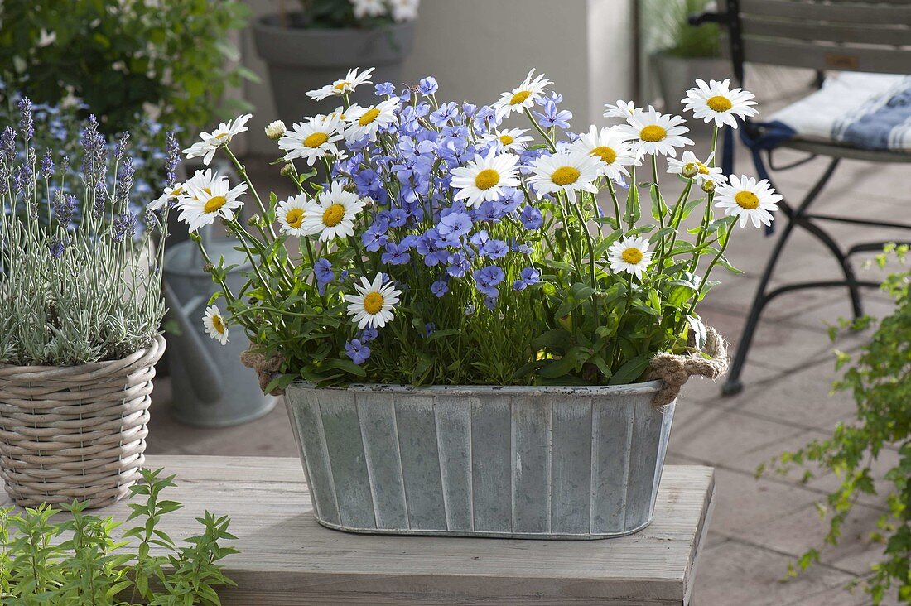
**Question:** Going by depth from the camera, is the galvanized metal tub the nearer one relative to the metal watering can?
**Answer:** Yes

**Question:** Tell me how far it is between the flower pot rim near (494, 388) and the galvanized metal tub near (481, 458). In m, please.
**Answer:** 0.07

**Question:** How far off is the point at (435, 507) from whoever took this picture? In m, please.
**Answer:** 1.77

**Question:** I'd like the distance from the camera to the flower pot rim near (494, 388). In m, please.
**Answer:** 1.71

**Question:** Which object, the point at (60, 488) or the point at (131, 26), has more distance to the camera?
**Answer:** point at (131, 26)

